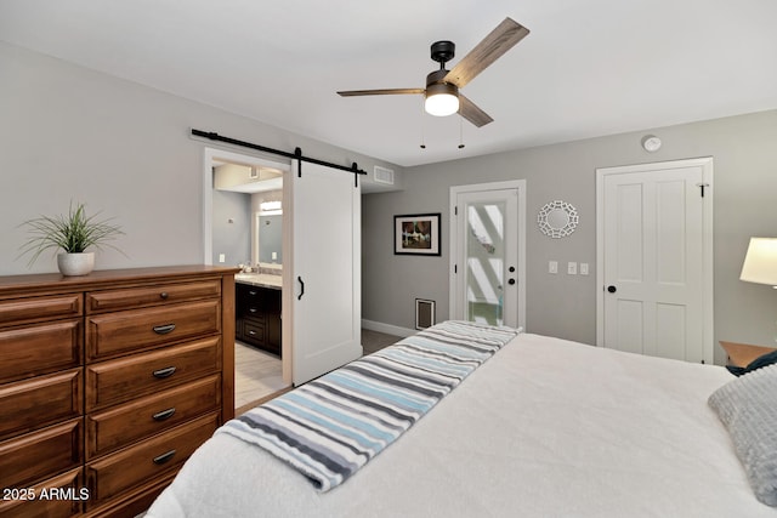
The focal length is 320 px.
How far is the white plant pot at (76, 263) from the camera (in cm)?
172.3
